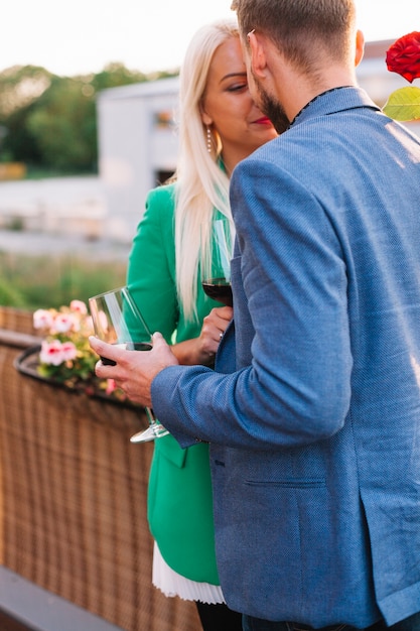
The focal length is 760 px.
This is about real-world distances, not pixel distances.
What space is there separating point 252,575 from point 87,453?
1.28 meters

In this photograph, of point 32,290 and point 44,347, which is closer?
point 44,347

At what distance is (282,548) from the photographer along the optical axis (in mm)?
1093

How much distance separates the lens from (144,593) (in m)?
2.26

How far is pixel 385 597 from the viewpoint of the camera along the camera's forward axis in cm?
105

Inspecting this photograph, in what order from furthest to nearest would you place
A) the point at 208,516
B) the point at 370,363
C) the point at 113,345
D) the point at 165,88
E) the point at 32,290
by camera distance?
the point at 165,88
the point at 32,290
the point at 208,516
the point at 113,345
the point at 370,363

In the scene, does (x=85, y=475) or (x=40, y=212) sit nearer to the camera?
(x=85, y=475)

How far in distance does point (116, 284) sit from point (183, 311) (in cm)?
626

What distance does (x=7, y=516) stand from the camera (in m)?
2.75

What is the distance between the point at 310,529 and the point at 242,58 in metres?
0.94

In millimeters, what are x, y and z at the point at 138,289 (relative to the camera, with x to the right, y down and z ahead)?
(-144, -52, 1528)

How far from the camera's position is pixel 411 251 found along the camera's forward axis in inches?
41.5

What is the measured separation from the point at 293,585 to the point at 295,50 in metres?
0.75

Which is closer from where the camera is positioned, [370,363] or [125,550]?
[370,363]

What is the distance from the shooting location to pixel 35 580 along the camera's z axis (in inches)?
106

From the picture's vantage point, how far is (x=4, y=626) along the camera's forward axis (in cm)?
267

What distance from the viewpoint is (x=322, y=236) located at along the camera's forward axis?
0.93 m

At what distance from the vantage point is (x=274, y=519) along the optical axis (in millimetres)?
1095

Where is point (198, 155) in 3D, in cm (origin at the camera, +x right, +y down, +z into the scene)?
(-2, -33, 158)

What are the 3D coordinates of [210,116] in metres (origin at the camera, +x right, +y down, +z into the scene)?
(0.00, -0.42, 1.59)

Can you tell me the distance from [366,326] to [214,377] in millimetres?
223

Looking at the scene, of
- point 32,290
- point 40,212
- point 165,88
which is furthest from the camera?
point 40,212

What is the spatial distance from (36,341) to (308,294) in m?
1.80
